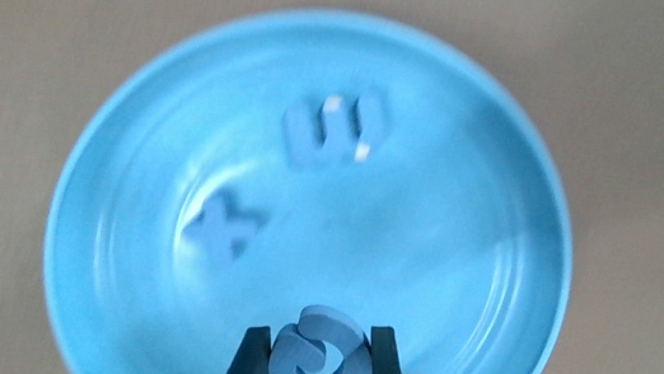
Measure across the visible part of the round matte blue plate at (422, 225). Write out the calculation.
Real size ≈ 18.7 cm
Edge pixels: (50, 214), (565, 205)
Apparent size = √((565 - 50)² + (214 - 205)²) = 515 px
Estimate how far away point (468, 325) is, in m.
0.213
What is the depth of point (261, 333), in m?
0.151
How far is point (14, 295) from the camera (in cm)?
20.6
